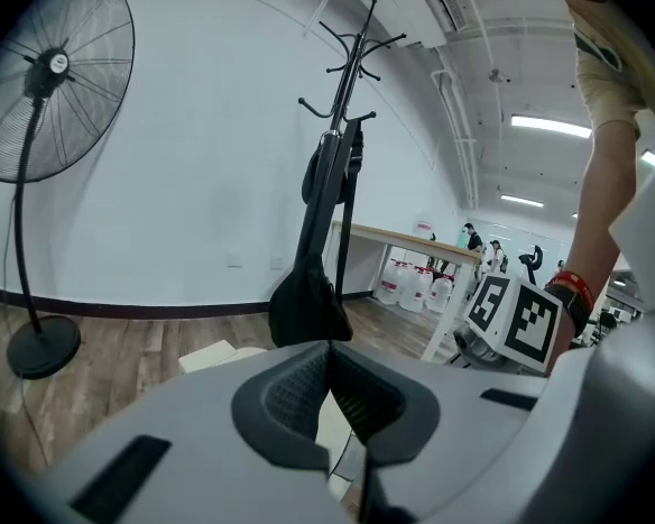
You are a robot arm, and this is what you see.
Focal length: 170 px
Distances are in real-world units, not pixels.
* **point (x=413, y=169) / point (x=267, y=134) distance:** 6.6 ft
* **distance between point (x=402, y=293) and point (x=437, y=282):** 2.2 ft
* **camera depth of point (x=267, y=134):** 2.7 ft
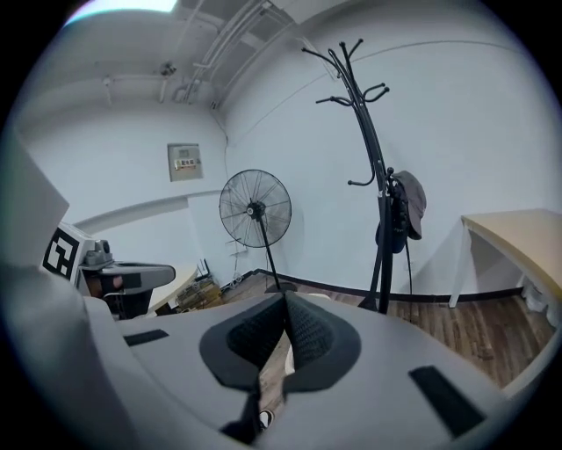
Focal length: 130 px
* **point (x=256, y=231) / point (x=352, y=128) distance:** 4.4 ft
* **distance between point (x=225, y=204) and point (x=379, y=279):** 5.4 ft
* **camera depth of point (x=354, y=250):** 3.7 ft
